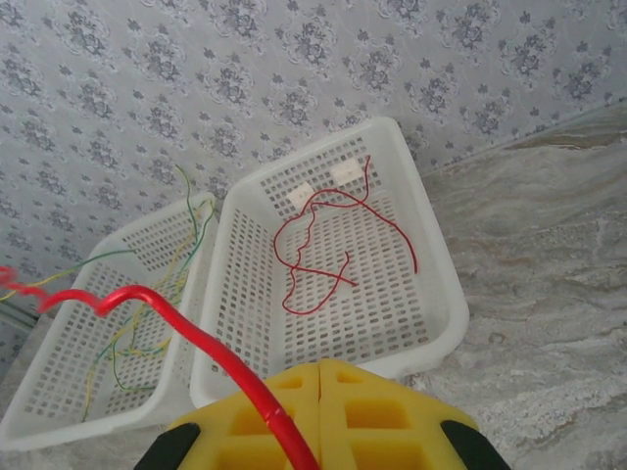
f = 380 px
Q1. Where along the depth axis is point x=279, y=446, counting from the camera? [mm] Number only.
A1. 59

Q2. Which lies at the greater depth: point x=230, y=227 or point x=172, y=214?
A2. point x=172, y=214

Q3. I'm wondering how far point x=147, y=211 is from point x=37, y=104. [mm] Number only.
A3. 211

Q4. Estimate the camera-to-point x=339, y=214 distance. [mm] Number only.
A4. 574

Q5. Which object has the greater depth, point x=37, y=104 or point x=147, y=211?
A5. point x=147, y=211

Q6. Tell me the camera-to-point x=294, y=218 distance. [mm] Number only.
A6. 593

